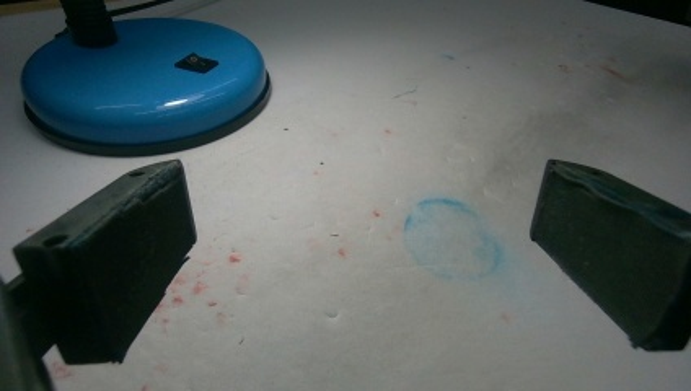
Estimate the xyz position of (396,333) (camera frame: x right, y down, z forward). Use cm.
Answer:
(1.9, 5.1, 13.2)

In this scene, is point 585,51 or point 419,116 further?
point 585,51

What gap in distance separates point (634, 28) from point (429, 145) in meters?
0.39

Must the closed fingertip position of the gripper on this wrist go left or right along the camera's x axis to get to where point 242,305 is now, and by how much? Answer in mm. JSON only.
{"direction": "left", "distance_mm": 45}

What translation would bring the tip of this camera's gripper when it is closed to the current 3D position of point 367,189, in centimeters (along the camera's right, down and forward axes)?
(0.7, 0.1, 7.9)

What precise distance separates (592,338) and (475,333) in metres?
0.05

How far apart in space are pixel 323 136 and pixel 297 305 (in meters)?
0.11

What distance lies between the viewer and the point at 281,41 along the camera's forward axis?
1.016 ft

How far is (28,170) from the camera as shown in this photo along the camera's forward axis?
17.6 centimetres

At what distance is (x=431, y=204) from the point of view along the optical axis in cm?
18.3

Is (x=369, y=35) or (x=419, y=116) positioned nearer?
(x=419, y=116)

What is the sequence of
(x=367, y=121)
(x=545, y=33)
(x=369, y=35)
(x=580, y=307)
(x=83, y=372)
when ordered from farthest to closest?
1. (x=545, y=33)
2. (x=369, y=35)
3. (x=367, y=121)
4. (x=580, y=307)
5. (x=83, y=372)

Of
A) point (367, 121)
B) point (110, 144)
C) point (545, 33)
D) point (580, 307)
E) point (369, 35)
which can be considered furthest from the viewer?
point (545, 33)

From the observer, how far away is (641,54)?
0.35 meters

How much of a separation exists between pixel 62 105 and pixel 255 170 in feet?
0.34

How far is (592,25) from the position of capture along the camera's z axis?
41.5cm

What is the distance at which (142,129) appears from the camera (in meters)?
0.18

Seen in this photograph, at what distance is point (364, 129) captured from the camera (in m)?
0.23

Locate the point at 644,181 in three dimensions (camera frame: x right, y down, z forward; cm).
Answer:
(17.9, -0.9, 21.0)

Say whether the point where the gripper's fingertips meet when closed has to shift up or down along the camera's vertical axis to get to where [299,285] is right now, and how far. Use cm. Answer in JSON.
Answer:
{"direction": "down", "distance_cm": 4.1}

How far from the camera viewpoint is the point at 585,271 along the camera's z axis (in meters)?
0.07

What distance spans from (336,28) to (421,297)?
28.7 centimetres

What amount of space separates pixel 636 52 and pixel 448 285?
1.236 ft

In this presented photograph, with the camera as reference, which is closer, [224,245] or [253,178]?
[224,245]

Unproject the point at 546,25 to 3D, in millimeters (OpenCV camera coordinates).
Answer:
(229, -195, 400)

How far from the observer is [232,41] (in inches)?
9.73

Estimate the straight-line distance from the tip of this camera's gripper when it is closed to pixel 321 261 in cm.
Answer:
5.8
